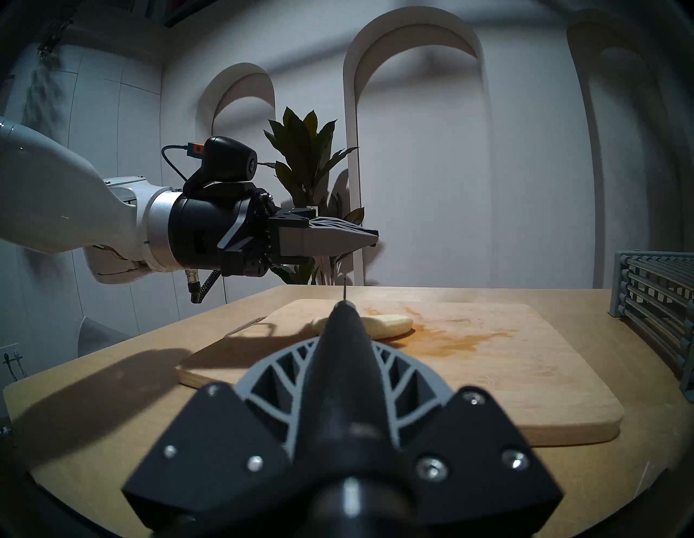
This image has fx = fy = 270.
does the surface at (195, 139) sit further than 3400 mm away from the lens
no
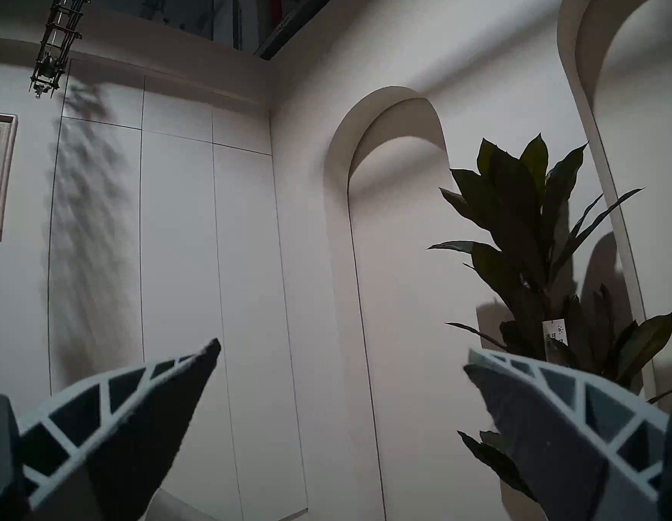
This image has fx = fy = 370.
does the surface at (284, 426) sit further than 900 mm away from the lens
yes
